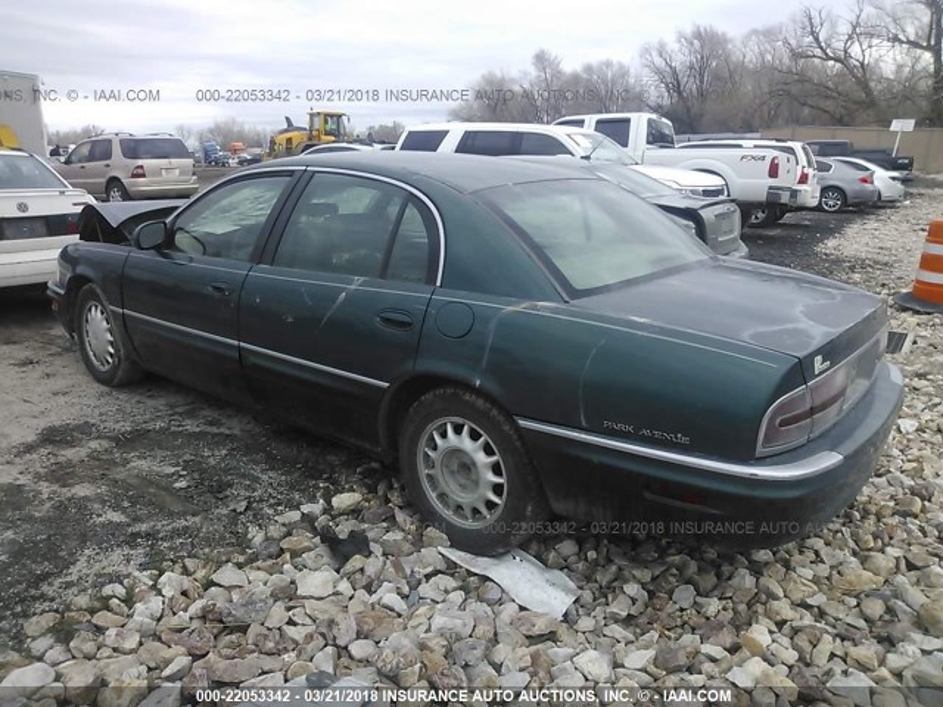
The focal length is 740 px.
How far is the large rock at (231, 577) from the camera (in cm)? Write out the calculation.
Edge pixels: (209, 578), (247, 578)
Real size ≈ 14.9 cm
Size in the image = 247 - 209 = 38 px
Distance from the camera = focal length × real size / size in the image = 740 × 14.9 / 38 = 290.2 cm
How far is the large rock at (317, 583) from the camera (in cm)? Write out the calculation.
Edge pixels: (295, 579), (338, 579)
Real size ≈ 16.5 cm
Size in the image = 338 - 295 = 43 px
Distance from the camera = focal length × real size / size in the image = 740 × 16.5 / 43 = 284.0 cm
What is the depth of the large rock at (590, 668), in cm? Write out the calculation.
Edge pixels: (573, 663), (612, 663)
Real size ≈ 12.7 cm
Size in the image = 612 - 573 = 39 px
Distance from the camera = focal length × real size / size in the image = 740 × 12.7 / 39 = 241.0 cm
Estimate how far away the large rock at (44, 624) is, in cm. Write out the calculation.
Edge pixels: (24, 631), (60, 616)
Real size ≈ 13.9 cm
Size in the image = √((60 - 24)² + (631 - 616)²) = 39 px
Distance from the camera = focal length × real size / size in the image = 740 × 13.9 / 39 = 263.7 cm
